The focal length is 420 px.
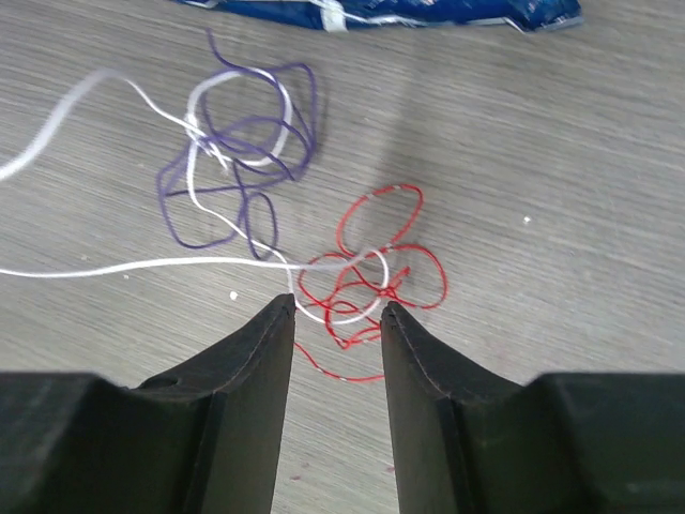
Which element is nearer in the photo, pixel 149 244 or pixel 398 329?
pixel 398 329

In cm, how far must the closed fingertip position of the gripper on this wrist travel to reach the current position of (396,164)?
9.4

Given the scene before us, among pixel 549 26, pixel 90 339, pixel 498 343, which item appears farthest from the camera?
pixel 90 339

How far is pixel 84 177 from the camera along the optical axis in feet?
0.868

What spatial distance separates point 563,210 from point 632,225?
0.030m

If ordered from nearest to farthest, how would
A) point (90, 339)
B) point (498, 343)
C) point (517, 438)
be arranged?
point (517, 438) < point (498, 343) < point (90, 339)

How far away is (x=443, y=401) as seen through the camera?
5.9cm

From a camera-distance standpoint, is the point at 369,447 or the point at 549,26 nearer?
the point at 549,26

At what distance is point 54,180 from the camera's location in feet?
0.891

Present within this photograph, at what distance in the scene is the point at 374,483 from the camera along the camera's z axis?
0.906 feet

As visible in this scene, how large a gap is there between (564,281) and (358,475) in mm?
182

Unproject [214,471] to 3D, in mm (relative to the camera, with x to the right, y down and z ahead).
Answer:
(-20, 33, 63)

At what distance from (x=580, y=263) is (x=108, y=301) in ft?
0.965

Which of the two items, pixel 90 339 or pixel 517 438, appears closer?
pixel 517 438

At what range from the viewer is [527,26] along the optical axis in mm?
157

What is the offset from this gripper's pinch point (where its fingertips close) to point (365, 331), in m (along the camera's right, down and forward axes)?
(0.015, 0.025, 0.094)

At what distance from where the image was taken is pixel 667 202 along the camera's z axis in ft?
0.605

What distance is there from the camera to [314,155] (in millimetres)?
221

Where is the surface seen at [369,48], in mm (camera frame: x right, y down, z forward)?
(12, -99, 198)

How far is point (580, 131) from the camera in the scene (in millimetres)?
185

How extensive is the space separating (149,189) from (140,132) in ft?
0.109

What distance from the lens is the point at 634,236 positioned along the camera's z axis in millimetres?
192

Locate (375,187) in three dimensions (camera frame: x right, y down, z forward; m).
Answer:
(0.016, -0.036, 0.217)

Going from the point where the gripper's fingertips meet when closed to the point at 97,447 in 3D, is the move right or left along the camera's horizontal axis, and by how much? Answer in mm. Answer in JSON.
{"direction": "left", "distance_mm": 19}

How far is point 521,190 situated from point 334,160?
94 mm

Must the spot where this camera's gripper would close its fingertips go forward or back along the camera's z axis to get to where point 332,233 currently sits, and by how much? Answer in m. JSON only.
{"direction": "forward", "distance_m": 0.082}

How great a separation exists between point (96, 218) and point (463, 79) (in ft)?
0.780
